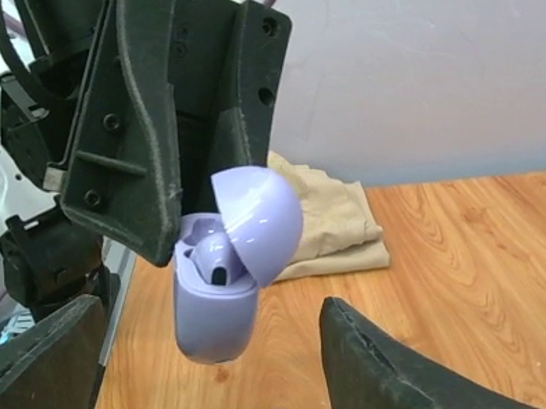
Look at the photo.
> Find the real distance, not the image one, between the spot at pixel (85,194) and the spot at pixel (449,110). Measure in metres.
0.68 metres
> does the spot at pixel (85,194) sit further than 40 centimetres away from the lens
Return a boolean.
False
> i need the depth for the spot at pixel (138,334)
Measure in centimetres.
55 centimetres
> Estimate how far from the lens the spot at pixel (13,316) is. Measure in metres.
0.58 metres
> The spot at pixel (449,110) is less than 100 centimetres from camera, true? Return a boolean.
True
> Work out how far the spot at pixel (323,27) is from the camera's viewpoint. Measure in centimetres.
72 centimetres
